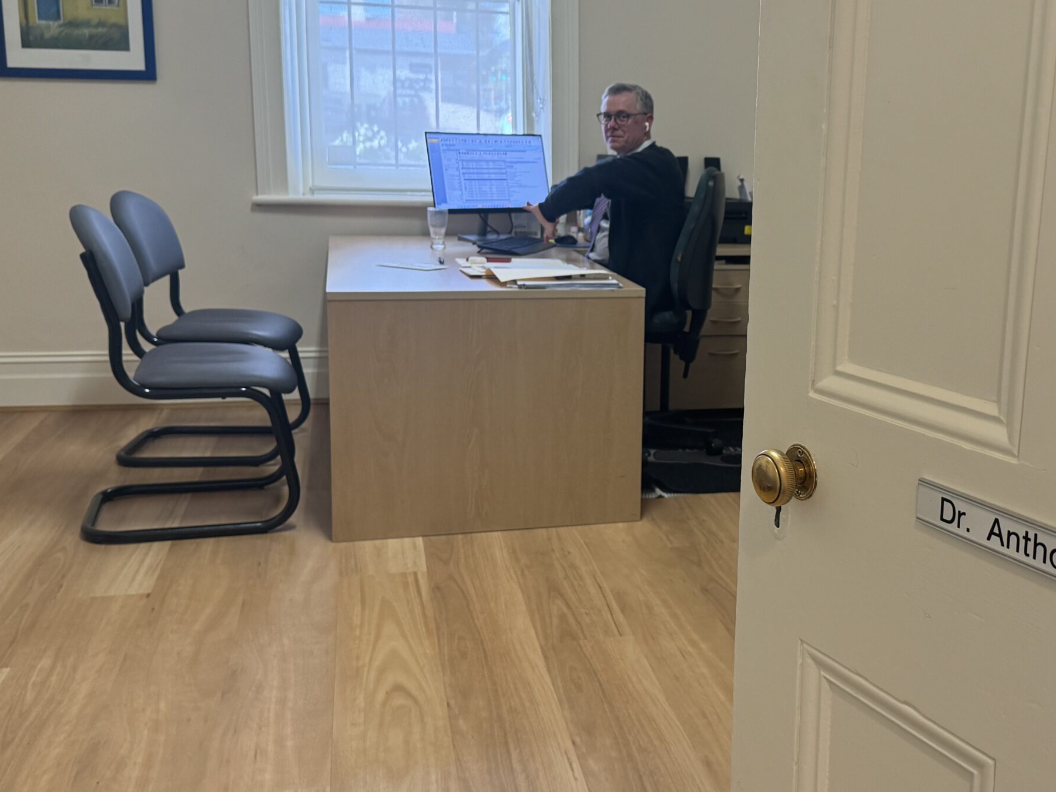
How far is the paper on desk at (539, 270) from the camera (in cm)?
307.8
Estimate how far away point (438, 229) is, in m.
3.811
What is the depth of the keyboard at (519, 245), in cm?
380.5
